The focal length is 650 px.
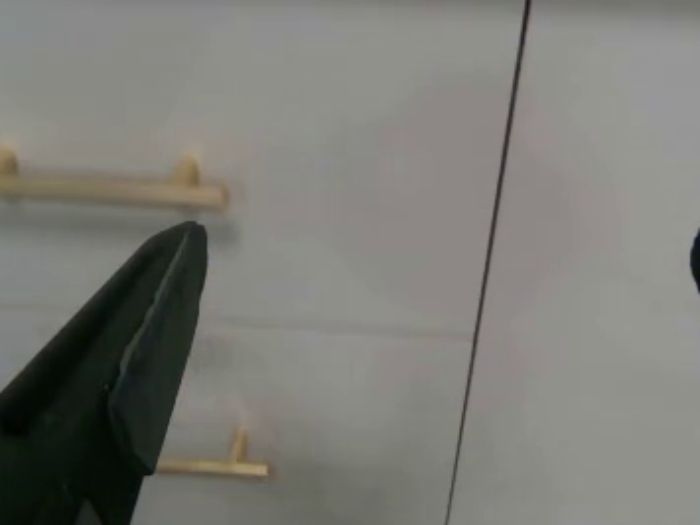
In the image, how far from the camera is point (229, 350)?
1.300ft

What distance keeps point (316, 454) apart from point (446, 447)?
9.5 centimetres

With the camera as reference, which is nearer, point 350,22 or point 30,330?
point 350,22

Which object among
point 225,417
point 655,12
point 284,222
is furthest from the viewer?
point 225,417

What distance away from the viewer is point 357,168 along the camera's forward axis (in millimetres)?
299

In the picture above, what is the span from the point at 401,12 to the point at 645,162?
0.428 feet

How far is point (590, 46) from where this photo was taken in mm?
247

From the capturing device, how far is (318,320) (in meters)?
0.372

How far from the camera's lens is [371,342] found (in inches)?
15.06

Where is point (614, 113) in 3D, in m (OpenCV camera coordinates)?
(0.113, -0.064, 0.266)

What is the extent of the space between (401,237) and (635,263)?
0.405ft

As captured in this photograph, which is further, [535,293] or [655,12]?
[535,293]

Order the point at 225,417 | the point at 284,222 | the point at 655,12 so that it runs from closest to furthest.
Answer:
the point at 655,12
the point at 284,222
the point at 225,417

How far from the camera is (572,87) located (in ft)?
0.853

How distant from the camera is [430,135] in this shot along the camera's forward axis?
11.13 inches

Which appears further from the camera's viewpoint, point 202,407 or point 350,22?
point 202,407

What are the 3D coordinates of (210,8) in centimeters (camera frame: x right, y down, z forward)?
(-5.3, -9.8, 25.3)

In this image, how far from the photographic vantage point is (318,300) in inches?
14.24

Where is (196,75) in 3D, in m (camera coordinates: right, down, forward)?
(-0.063, -0.078, 0.274)

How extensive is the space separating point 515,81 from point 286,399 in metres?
0.258

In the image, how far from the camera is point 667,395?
1.312ft

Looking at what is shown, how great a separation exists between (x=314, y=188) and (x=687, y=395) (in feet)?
0.916

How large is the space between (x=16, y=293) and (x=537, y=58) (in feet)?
0.994
